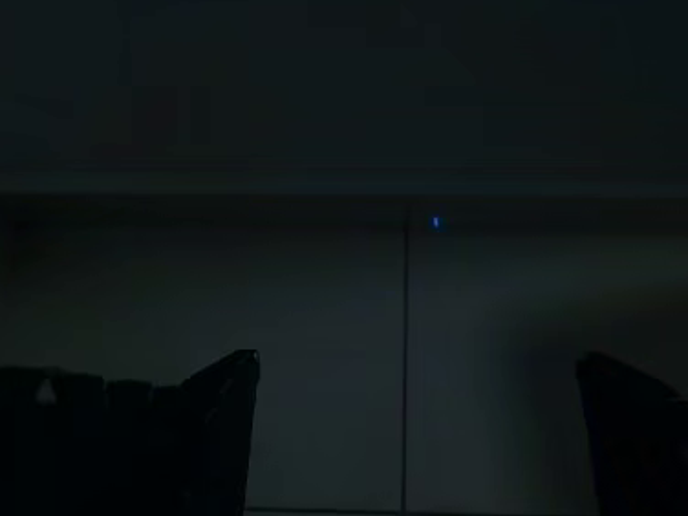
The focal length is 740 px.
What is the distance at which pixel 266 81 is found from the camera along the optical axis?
511 millimetres

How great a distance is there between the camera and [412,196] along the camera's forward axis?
673 mm

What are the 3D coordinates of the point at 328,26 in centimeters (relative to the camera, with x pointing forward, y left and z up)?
(44.7, 0.9, 13.9)

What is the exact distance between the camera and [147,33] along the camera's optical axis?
0.463m

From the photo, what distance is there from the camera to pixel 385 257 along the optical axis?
28.53 inches

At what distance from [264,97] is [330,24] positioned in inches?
3.99

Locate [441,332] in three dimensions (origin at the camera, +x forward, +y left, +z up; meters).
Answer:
(0.700, -0.095, -0.072)

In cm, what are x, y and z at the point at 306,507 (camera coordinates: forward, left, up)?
(66.9, 3.5, -23.2)

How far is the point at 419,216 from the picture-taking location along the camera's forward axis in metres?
0.712

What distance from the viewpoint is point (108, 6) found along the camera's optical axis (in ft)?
1.439

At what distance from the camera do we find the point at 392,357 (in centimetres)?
69.8

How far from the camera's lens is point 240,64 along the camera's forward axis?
49.3cm

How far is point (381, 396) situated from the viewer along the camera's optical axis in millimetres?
689
